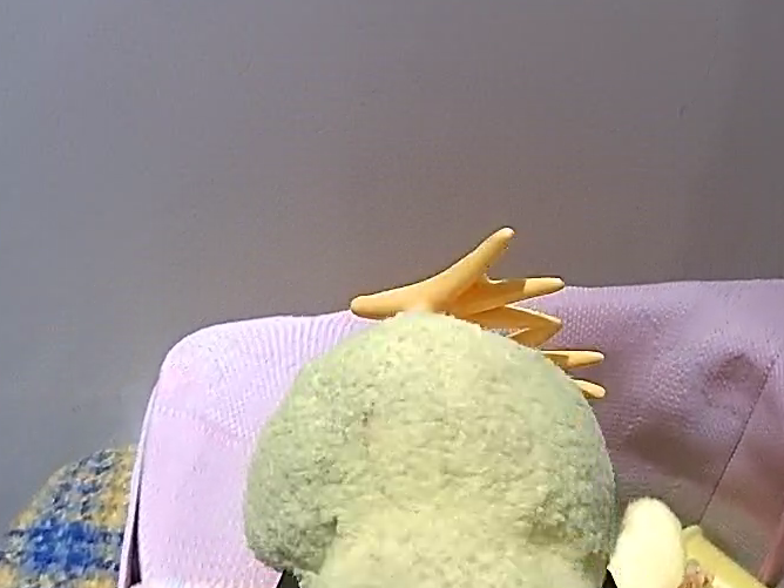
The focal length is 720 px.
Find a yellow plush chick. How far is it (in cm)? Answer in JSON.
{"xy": [428, 477], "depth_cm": 9.5}
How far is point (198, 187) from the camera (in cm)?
33.7
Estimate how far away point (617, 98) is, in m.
0.338
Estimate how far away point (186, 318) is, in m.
0.390
